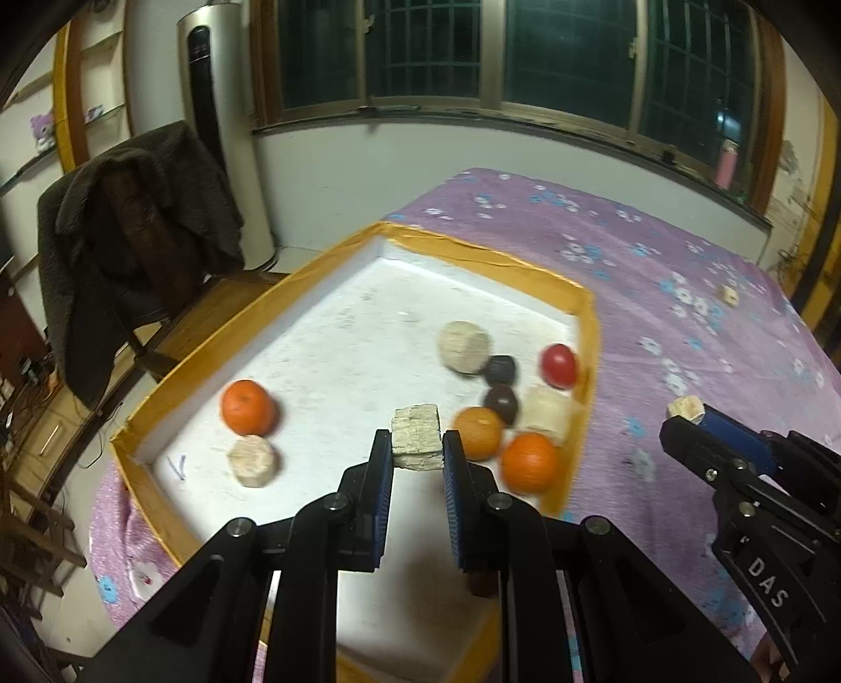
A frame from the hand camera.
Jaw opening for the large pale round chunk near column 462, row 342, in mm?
I'd put it at 35 mm.

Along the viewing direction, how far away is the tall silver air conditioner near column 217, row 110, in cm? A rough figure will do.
It's roughly 96 cm from the lens.

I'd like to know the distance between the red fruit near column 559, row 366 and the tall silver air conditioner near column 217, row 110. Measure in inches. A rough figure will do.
Roughly 68 in.

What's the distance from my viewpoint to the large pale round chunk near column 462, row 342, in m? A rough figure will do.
That's 0.20 m.

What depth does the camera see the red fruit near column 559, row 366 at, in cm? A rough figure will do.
Depth: 20 cm.

